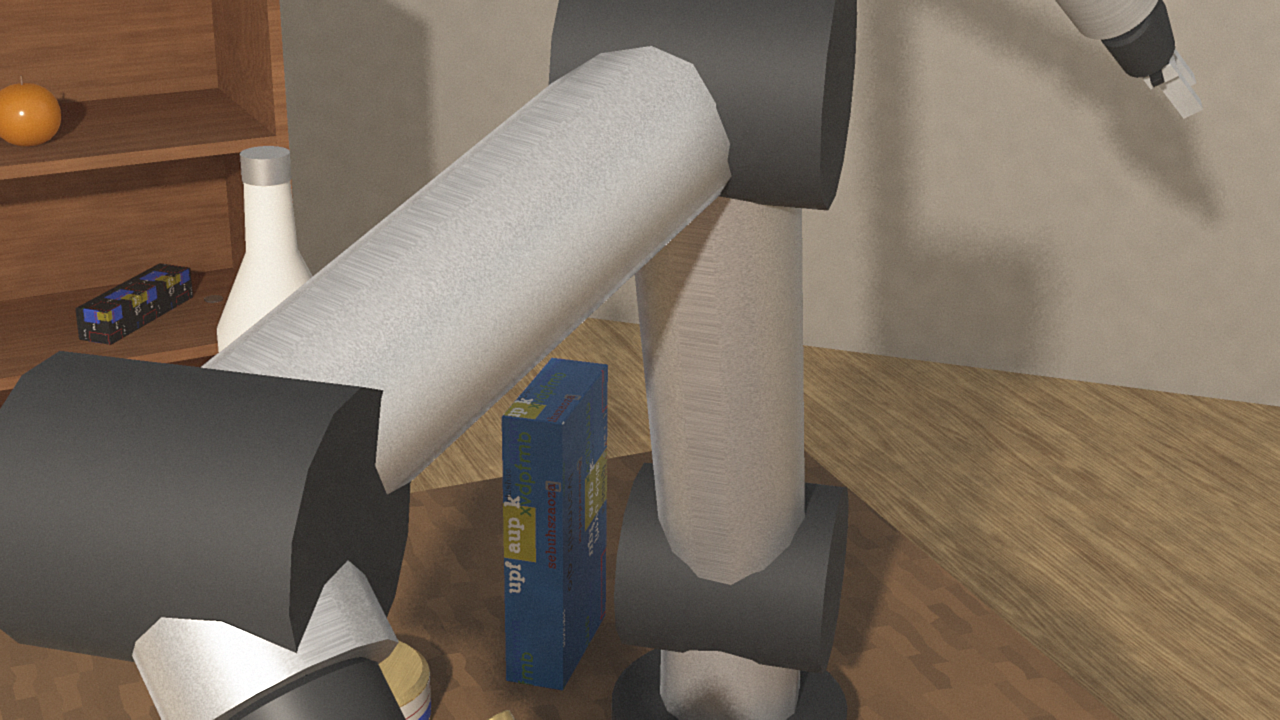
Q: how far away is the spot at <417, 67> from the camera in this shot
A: 343.8 cm
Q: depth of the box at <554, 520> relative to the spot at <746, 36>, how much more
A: 32.6 cm
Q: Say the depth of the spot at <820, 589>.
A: 88.4 cm
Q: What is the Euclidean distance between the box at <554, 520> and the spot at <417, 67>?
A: 256.8 cm
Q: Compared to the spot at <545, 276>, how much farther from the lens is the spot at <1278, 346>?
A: 249.9 cm
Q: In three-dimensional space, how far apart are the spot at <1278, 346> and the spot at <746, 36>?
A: 270.5 cm
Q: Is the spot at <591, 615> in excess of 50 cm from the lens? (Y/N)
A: Y
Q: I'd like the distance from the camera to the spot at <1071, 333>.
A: 323.3 cm
